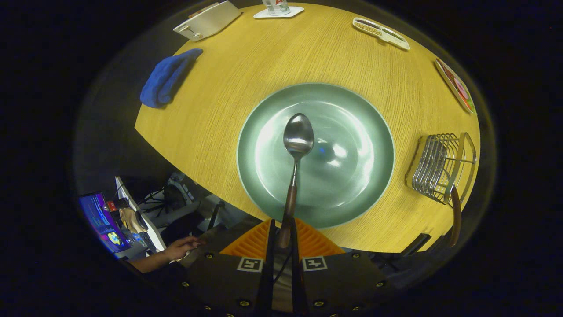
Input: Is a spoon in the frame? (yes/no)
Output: Yes
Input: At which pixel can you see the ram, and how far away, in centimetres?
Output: I can't find the ram in this picture.
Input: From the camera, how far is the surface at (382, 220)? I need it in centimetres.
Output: Around 18.3 cm
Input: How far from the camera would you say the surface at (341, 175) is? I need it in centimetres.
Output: Around 18.6 cm
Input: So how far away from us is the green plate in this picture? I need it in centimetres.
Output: Around 19.9 cm
